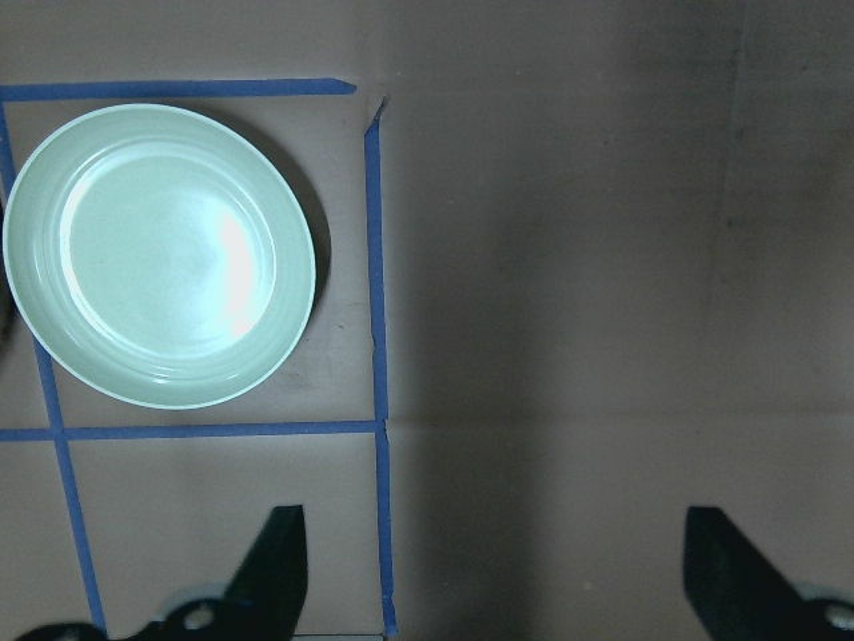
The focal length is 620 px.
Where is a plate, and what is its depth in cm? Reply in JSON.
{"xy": [158, 254], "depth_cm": 42.1}
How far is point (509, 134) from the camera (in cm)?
41.0
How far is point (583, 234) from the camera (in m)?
0.429
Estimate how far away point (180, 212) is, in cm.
41.4
